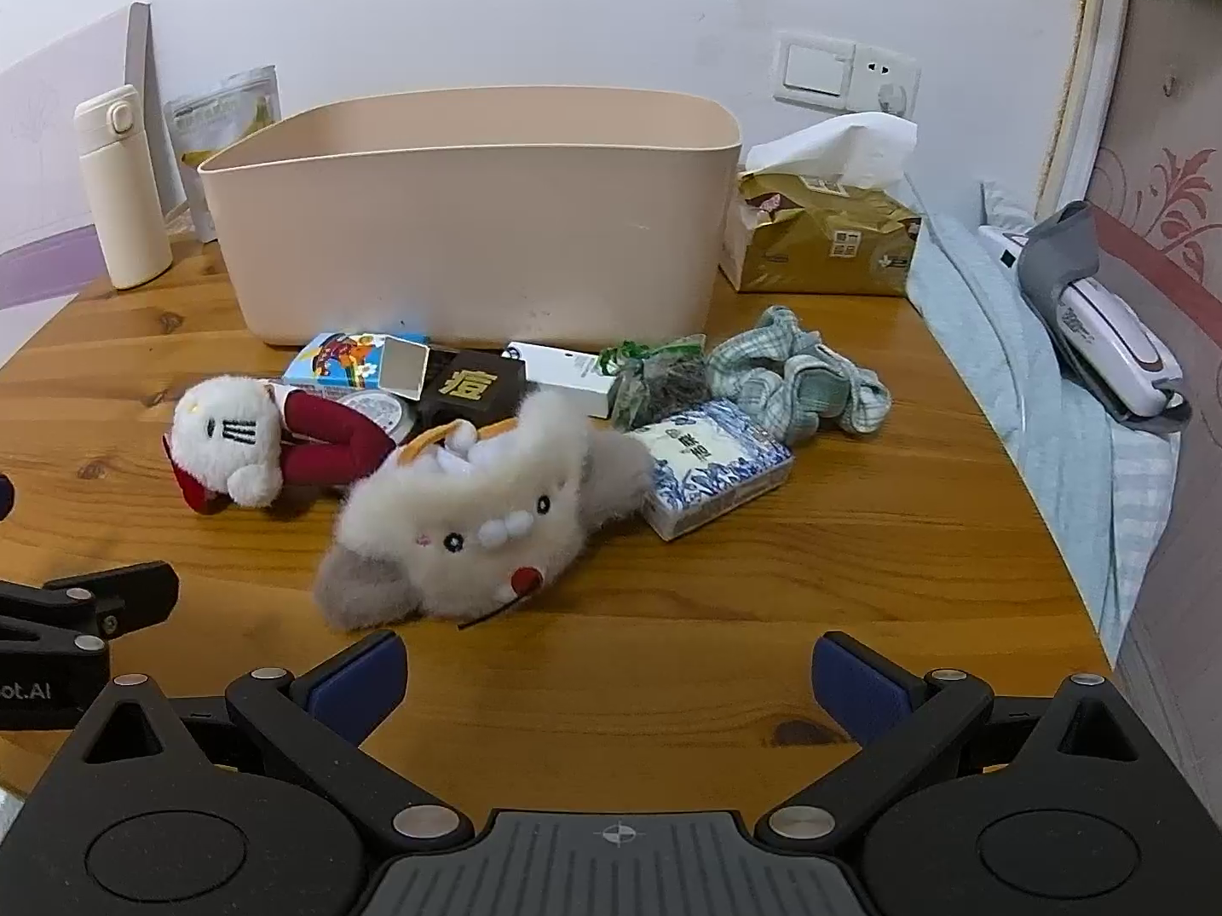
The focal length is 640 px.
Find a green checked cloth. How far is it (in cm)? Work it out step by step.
Pixel: (777, 360)
Edges: (732, 337), (861, 434)
Span in the image = √((861 − 732)² + (434 − 337)²) = 161 px
True span ≈ 7.5 cm
Depth = focal length × true span / span in the image = 640 × 7.5 / 161 = 29.8 cm
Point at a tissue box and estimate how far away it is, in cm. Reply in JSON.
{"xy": [801, 233], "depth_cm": 36.7}
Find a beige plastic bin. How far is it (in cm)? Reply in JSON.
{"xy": [484, 215], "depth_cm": 27.2}
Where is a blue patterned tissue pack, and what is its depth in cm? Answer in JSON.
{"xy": [716, 461], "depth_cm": 24.3}
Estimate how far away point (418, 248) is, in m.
0.28
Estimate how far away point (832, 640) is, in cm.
12.5
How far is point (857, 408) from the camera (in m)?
0.28
